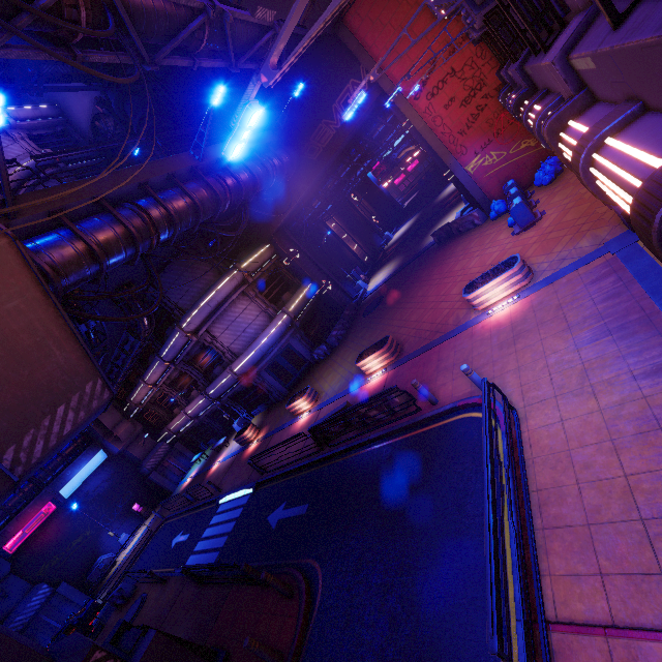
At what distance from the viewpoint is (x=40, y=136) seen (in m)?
28.5

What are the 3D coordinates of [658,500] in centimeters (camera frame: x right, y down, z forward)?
(476, 246, 481)

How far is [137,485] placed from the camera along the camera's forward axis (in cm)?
3381

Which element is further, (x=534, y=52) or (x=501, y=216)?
(x=501, y=216)

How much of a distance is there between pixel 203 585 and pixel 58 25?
18462 mm

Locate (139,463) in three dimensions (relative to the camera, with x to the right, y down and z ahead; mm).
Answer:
(-19365, 13415, 33406)

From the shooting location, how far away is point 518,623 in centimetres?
502

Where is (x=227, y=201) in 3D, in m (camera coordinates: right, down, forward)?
(-5.04, -6.30, 16.06)

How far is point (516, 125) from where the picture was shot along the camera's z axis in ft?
53.7

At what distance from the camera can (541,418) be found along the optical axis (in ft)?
23.7

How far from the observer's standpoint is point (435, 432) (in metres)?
9.79

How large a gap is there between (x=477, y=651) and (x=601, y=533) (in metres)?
2.74

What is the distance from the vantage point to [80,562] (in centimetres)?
2870

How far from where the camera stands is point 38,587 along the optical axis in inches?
966

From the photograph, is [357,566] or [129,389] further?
[129,389]

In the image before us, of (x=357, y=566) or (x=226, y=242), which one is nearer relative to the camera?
(x=357, y=566)

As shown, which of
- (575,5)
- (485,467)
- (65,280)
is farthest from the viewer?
(65,280)

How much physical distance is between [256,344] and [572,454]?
779 inches

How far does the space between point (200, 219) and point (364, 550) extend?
13684 mm

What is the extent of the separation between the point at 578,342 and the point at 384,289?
18.4 m

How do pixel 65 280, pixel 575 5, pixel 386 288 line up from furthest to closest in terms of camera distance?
pixel 386 288
pixel 65 280
pixel 575 5

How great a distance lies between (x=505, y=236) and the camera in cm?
1553

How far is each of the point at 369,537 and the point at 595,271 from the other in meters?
9.57
